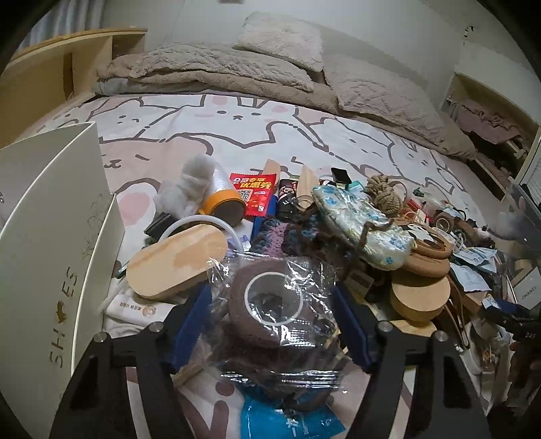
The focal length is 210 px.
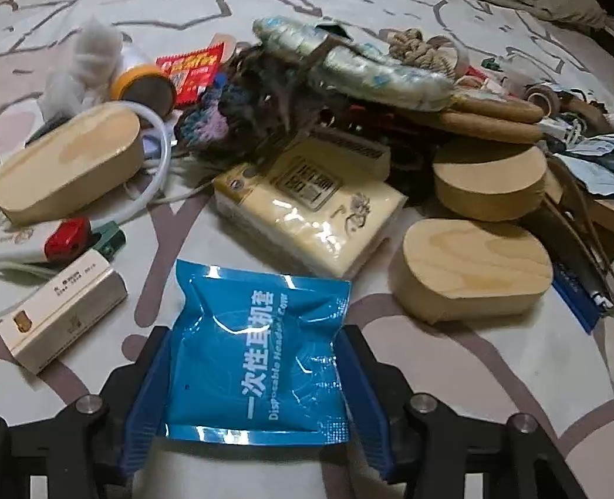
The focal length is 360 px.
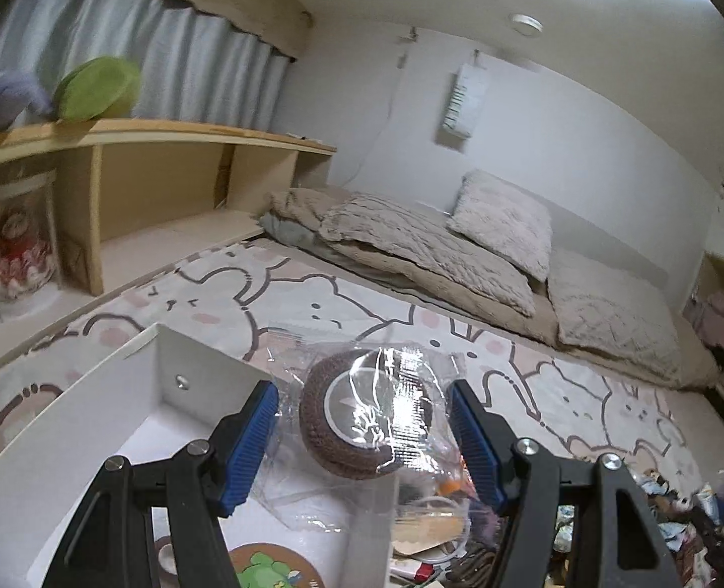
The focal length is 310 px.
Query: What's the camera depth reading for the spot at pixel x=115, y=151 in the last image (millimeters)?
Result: 495
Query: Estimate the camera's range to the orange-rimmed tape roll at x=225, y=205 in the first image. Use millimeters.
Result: 195
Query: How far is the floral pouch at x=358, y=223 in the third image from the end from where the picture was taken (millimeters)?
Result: 129
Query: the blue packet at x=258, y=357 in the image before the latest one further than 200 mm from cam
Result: No.
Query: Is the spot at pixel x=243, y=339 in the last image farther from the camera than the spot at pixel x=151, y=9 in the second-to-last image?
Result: Yes.
